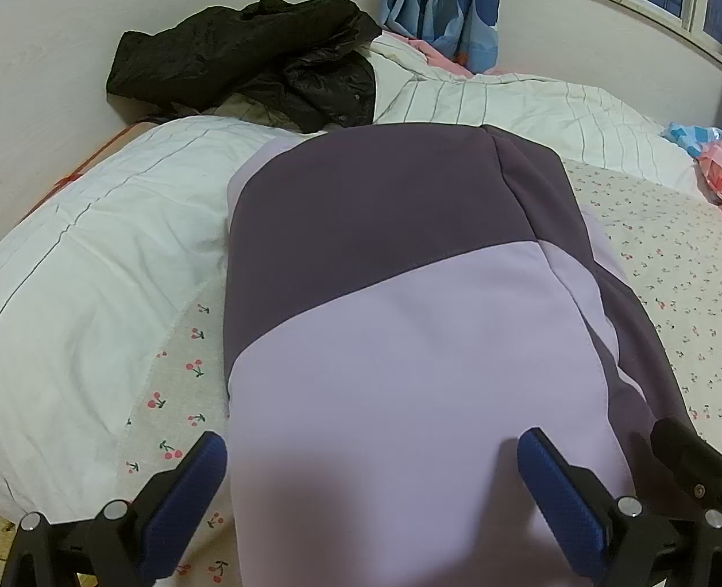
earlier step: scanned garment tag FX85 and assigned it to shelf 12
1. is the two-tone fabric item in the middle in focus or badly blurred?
mostly in focus
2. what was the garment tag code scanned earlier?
FX85
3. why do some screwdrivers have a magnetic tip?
it holds steel screws on the tip so they're easier to place and less likely to drop.
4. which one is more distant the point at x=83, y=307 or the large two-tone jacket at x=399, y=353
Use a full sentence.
Between the point at x=83, y=307 and the large two-tone jacket at x=399, y=353, the more distant from the lens is the point at x=83, y=307.
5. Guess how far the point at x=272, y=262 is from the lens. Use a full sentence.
The camera is separated from the point at x=272, y=262 by 17.8 cm.
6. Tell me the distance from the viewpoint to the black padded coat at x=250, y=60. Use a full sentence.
The picture puts the black padded coat at x=250, y=60 at a depth of 45.2 cm.
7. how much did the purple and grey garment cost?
can't tell from the photo
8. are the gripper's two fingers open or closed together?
open
